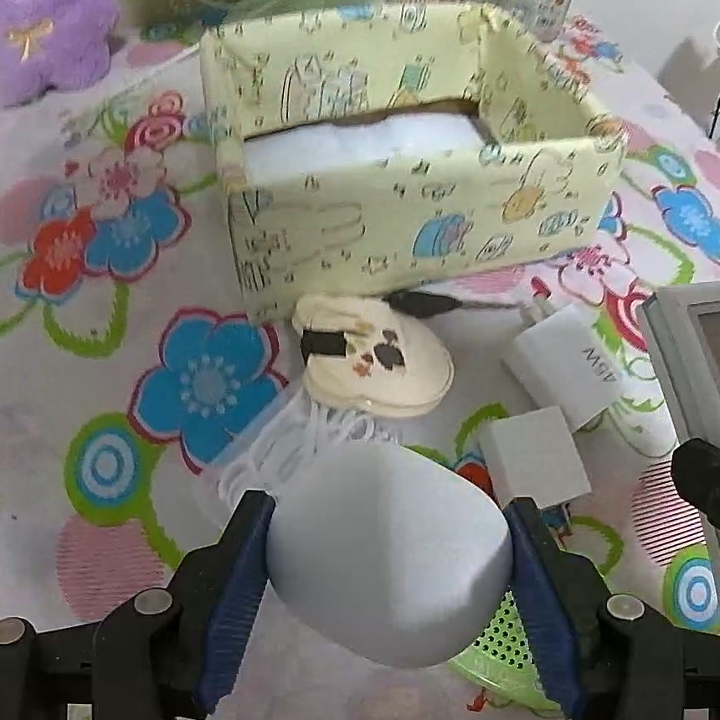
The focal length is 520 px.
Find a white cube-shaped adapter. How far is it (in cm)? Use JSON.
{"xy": [535, 456], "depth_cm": 22.3}
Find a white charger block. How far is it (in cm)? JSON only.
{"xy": [572, 363], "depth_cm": 24.2}
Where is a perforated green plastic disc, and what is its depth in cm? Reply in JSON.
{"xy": [506, 640], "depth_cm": 20.0}
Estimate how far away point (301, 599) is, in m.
0.102
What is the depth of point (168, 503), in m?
0.220
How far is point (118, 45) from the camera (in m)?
0.385
